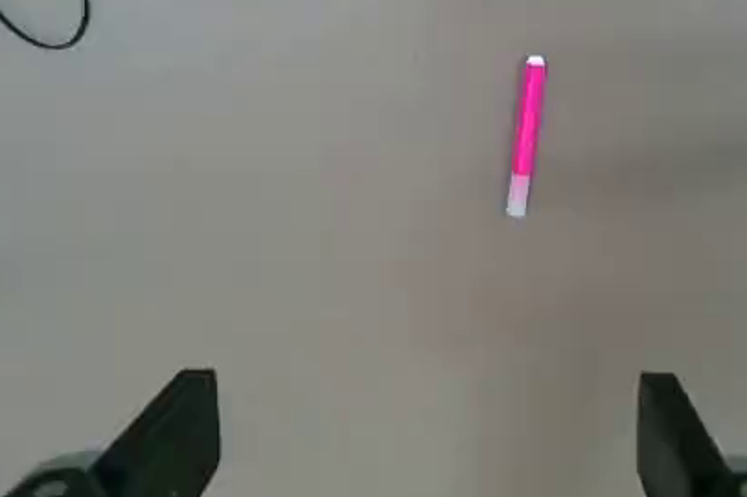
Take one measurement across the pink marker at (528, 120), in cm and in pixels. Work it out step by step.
Real size ~ 13.3 cm
Edges: (516, 218), (537, 55)
Size in the image = sqrt((537 - 516)**2 + (218 - 55)**2) = 164 px
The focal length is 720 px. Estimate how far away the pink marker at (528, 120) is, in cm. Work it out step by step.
Depth = focal length * real size / size in the image = 720 * 13.3 / 164 = 58.4 cm
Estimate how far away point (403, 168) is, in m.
0.592
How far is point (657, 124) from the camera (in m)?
0.586
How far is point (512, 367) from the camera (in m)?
0.629
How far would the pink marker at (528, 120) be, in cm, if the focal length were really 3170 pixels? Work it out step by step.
Depth = focal length * real size / size in the image = 3170 * 13.3 / 164 = 257.1 cm
